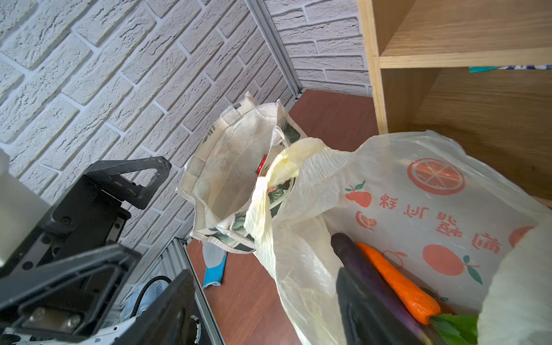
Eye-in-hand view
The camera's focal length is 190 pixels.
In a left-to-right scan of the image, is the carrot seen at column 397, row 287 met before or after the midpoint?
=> After.
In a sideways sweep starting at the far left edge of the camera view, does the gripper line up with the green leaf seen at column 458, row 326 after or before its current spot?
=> After.
